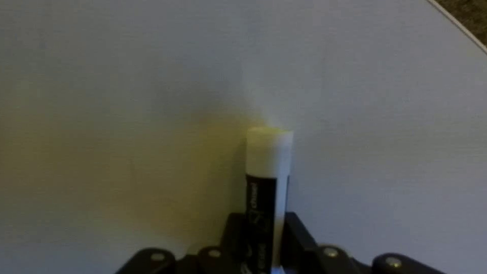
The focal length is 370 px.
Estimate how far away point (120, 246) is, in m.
0.17
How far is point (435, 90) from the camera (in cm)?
16.1
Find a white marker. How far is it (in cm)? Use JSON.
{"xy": [268, 148], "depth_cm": 14.5}
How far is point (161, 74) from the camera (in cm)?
14.9
